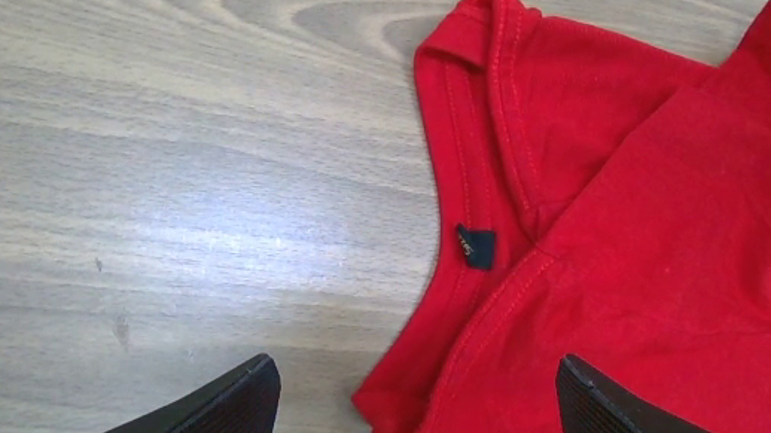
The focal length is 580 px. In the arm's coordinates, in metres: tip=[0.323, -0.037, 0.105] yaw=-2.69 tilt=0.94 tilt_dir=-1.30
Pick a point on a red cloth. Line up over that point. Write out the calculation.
Red cloth: pixel (700, 220)
Where the gripper would land: (372, 350)
Error right in the image ≈ 0.147 m
Error up in the image ≈ 0.056 m
Image right, in the arm's axes = (cos(yaw), sin(yaw)) = (cos(-2.69), sin(-2.69)) = (-0.900, -0.436)
Image up, in the arm's axes = (-sin(yaw), cos(yaw)) = (0.436, -0.900)
Move = error right × image right + error up × image up = 0.147 × (-0.900, -0.436) + 0.056 × (0.436, -0.900) = (-0.108, -0.114) m
New position = tip + move = (0.323, -0.037) + (-0.108, -0.114) = (0.215, -0.151) m
Distance to move = √((-0.108)² + (-0.114)²) = 0.157 m
Lined up already (within 0.02 m)? 0.157 ≥ 0.02, so no
